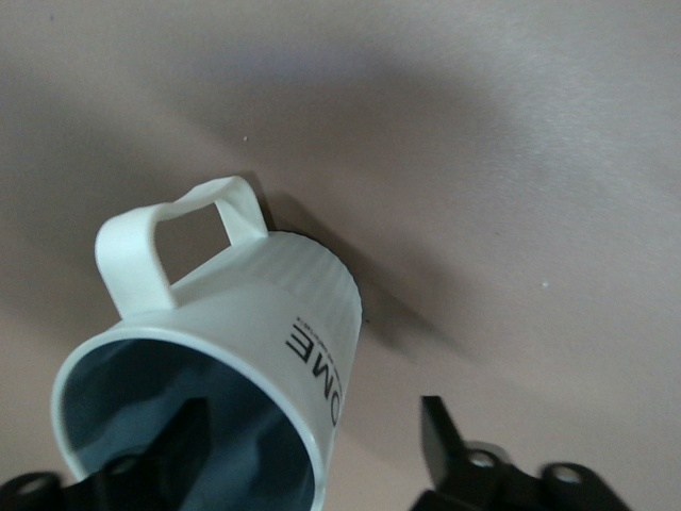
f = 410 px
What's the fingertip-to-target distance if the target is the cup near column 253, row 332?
0.070m.
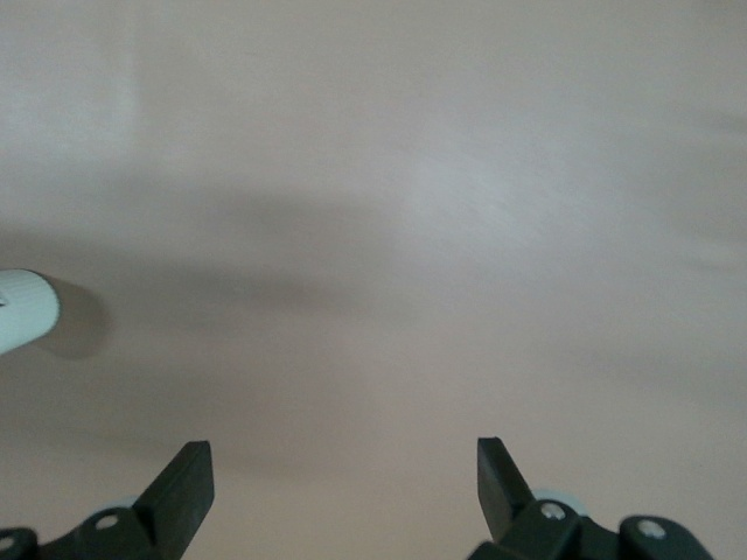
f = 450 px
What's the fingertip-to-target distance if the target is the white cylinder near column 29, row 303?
0.422m.
